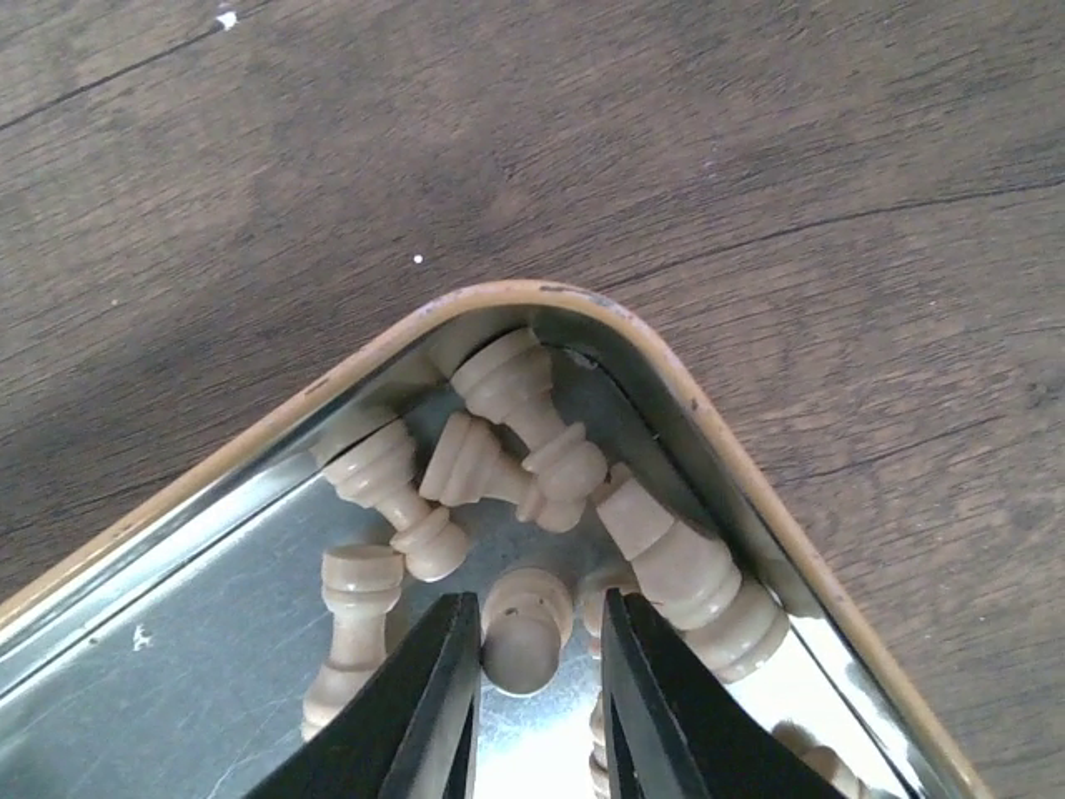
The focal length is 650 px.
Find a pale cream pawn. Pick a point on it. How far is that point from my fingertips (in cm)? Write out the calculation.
Where the fingertips would meet: at (540, 634), depth ≈ 9.5 cm
Pale cream pawn: at (371, 475), depth ≈ 10.7 cm
Forward = object depth - fingertip depth = 10.7 - 9.5 = 1.2 cm
Right of the fingertips ≈ -2.8 cm
Down from the fingertips ≈ -2.2 cm
Straight-line distance = sqrt(forward^2 + right^2 + down^2) = sqrt(1.2^2 + (-2.8)^2 + (-2.2)^2) = 3.8 cm
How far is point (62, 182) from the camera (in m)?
0.132
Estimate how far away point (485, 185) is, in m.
0.129
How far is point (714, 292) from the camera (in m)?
0.126
